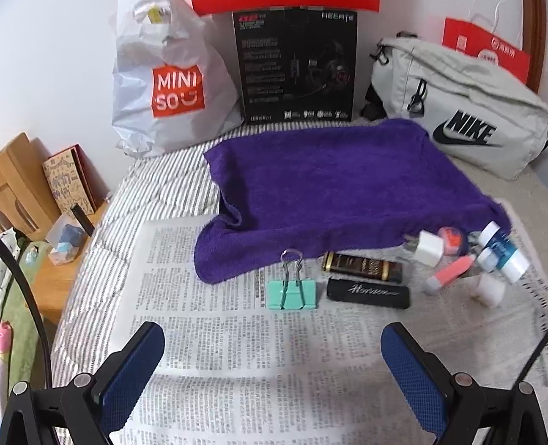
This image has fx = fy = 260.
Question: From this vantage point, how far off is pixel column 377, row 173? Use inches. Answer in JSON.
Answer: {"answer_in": 14}

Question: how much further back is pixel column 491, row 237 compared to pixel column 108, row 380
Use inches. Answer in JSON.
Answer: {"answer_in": 6}

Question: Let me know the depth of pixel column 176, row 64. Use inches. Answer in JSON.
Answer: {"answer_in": 12}

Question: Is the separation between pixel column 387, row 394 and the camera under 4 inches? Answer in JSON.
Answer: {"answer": false}

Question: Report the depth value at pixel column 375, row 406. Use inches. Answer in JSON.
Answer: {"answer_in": 6}

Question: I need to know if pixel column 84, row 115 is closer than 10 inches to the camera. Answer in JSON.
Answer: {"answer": false}

